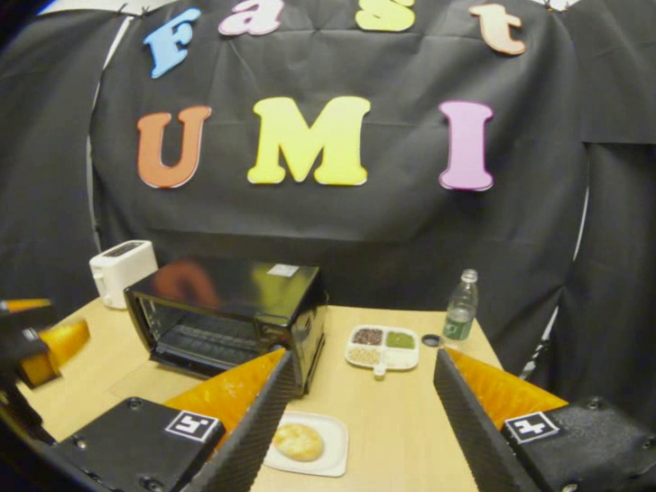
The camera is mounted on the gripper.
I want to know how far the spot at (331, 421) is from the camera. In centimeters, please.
40.9
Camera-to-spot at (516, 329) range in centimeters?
81.5
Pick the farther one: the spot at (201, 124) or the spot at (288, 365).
spot at (201, 124)
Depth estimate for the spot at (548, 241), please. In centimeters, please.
71.6
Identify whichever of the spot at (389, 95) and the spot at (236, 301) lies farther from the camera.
spot at (389, 95)
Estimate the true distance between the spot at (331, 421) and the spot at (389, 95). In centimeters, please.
91.7
